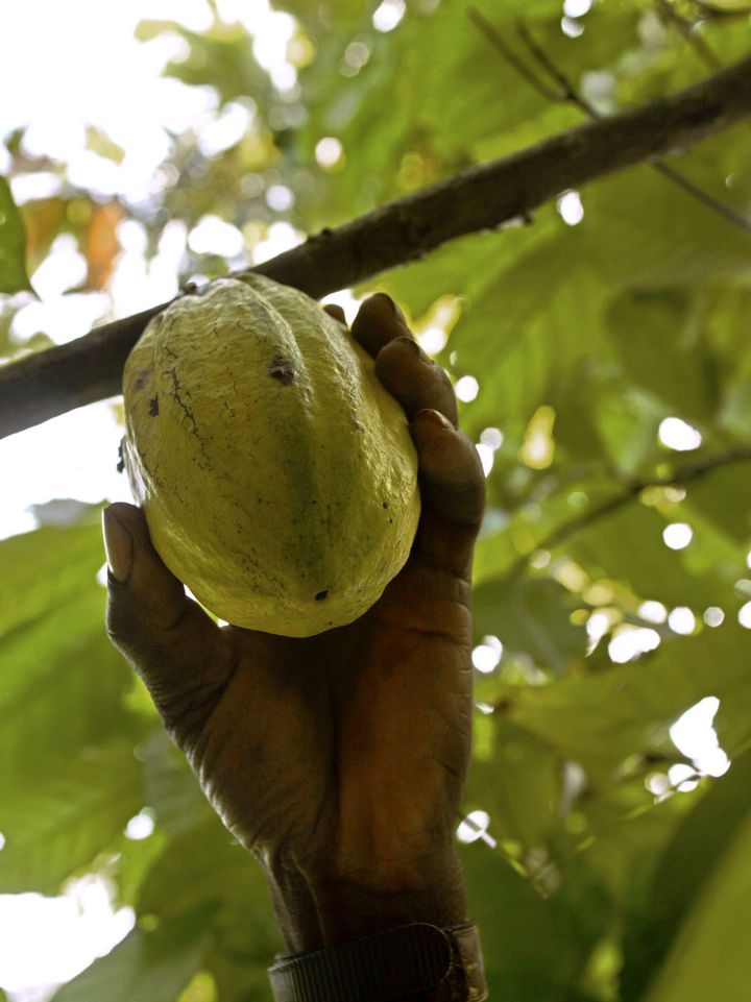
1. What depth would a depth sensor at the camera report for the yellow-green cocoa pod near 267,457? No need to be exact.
47cm
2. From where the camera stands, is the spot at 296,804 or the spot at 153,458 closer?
the spot at 153,458
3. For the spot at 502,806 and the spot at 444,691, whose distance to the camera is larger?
the spot at 502,806
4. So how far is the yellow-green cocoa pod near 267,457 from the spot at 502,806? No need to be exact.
28cm
